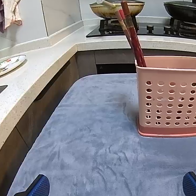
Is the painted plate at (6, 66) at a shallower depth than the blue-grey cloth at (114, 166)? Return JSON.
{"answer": false}
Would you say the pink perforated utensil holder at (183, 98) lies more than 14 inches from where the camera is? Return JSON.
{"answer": false}
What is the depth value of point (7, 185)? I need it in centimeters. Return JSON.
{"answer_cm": 31.7}
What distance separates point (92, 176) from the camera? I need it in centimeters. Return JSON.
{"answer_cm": 25.7}
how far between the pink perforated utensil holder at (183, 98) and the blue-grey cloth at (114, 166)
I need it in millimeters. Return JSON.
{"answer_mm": 170}
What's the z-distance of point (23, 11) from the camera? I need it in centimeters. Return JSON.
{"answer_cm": 70.1}
